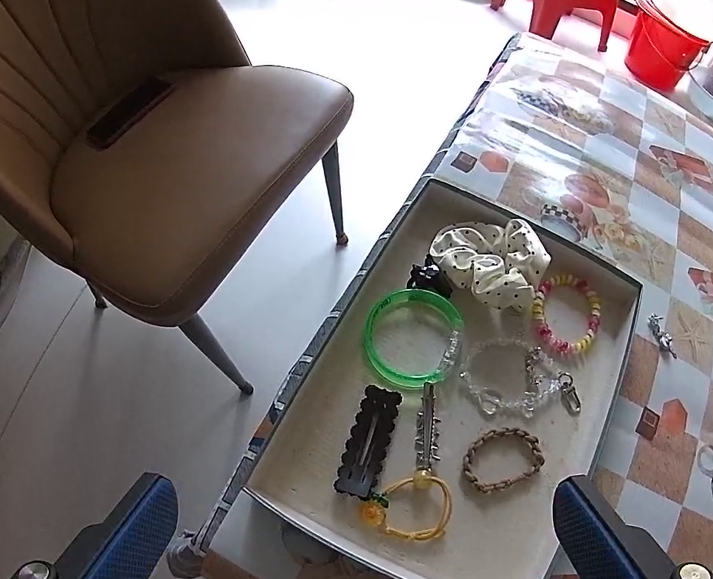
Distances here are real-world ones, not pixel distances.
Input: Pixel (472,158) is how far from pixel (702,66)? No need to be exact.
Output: 1917 mm.
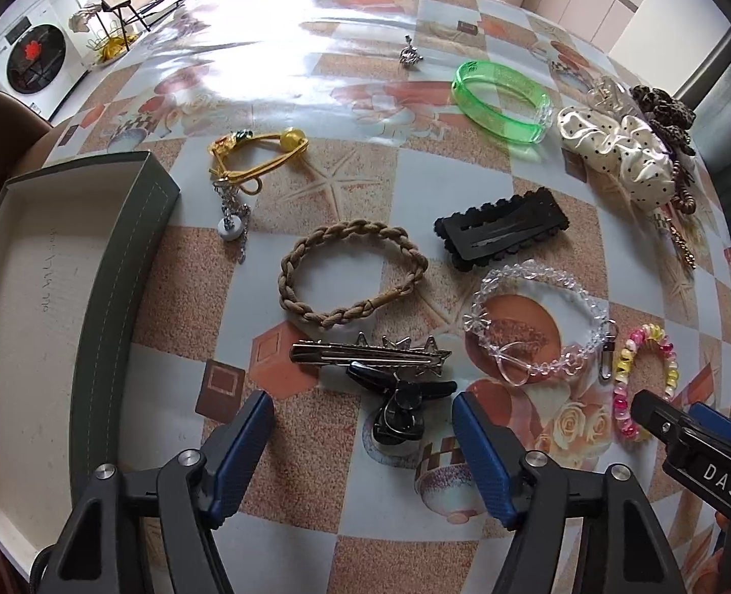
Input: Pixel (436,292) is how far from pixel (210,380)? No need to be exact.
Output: 109 mm.
